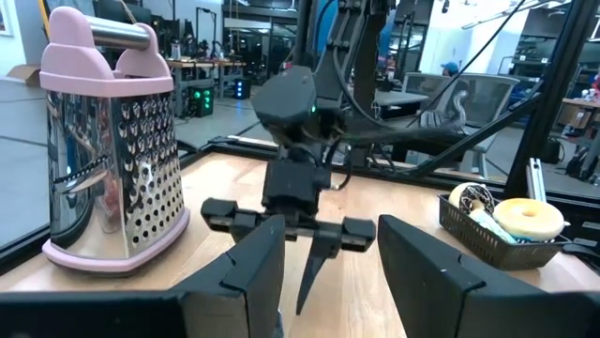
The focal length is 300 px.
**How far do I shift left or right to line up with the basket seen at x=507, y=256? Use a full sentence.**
The lateral offset of the basket seen at x=507, y=256 from the gripper fingertips is 27.0 cm right.

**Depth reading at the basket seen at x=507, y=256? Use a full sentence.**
The camera's distance to the basket seen at x=507, y=256 comes out to 41.2 cm.

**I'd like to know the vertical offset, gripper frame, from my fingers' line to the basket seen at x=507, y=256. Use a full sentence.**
The TCP, moving up or down in the tool frame to center on the basket seen at x=507, y=256, needs to go 19.4 cm down.

